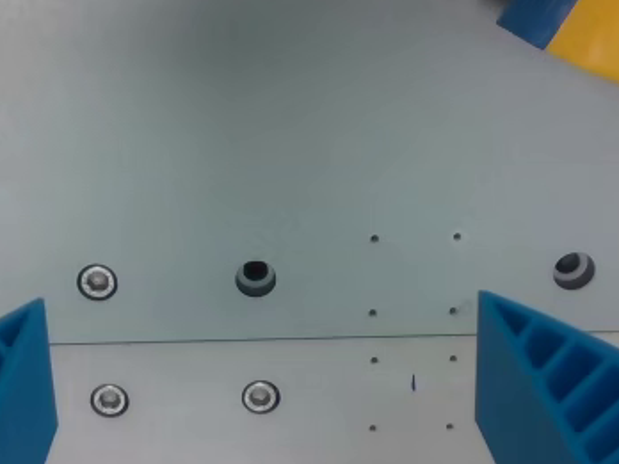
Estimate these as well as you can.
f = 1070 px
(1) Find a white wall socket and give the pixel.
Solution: no white wall socket in this image
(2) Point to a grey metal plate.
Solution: [265, 91]
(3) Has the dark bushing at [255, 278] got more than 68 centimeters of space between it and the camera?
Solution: no
